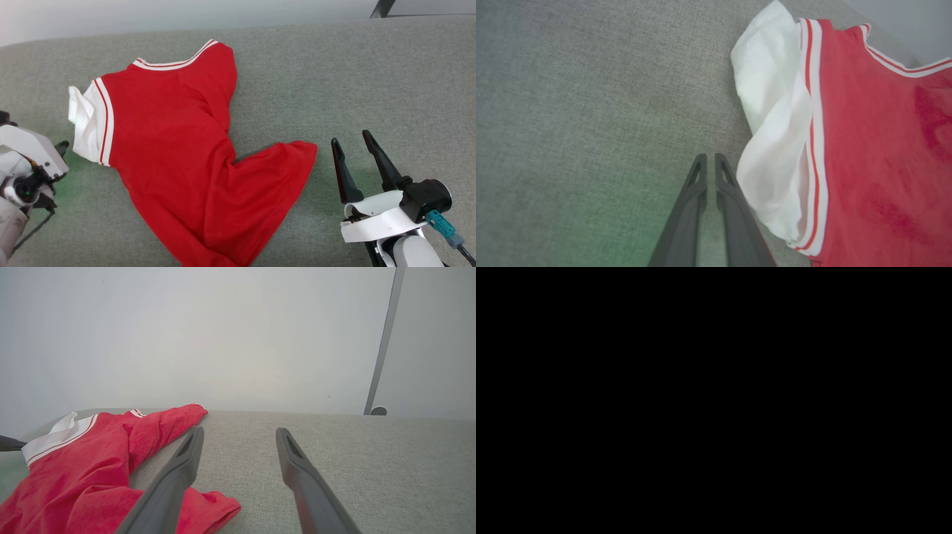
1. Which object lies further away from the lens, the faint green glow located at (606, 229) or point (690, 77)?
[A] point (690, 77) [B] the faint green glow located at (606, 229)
[A]
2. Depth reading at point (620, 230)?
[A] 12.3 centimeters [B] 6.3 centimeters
[A]
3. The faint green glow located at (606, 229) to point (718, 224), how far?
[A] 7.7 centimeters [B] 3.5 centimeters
[A]
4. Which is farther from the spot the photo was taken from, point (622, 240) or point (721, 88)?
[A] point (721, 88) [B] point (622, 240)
[A]
